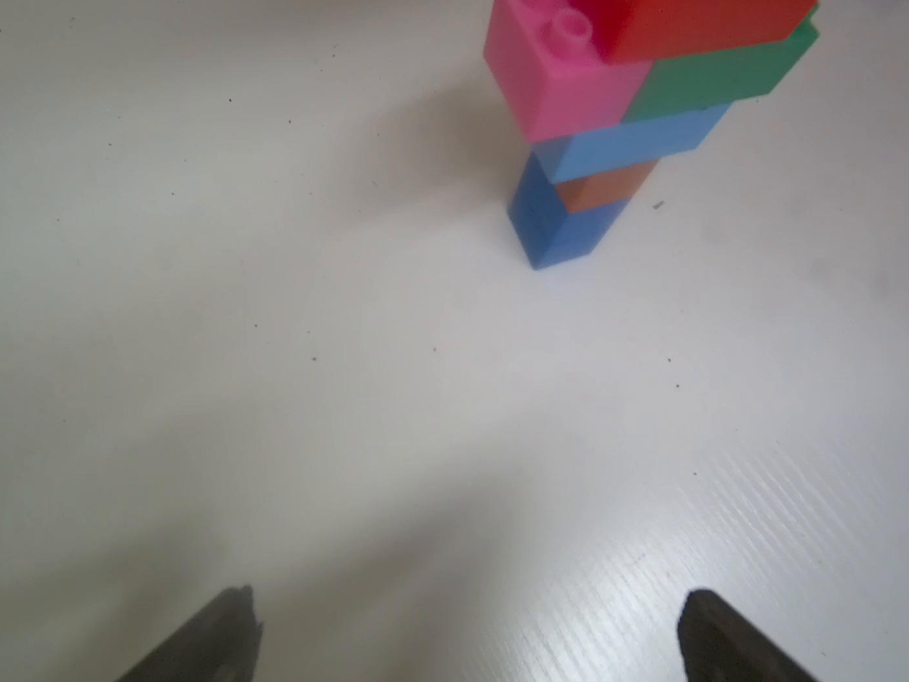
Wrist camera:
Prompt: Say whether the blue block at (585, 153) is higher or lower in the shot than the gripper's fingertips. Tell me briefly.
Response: In the shot, the blue block at (585, 153) appears higher than the gripper's fingertips.

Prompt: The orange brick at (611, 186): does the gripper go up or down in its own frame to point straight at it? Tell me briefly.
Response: Go up.

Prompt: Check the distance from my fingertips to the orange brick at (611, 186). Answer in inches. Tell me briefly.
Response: Distance is 5.4 in.

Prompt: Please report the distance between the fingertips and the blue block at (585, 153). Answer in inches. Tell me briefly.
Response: 4.7 in away.

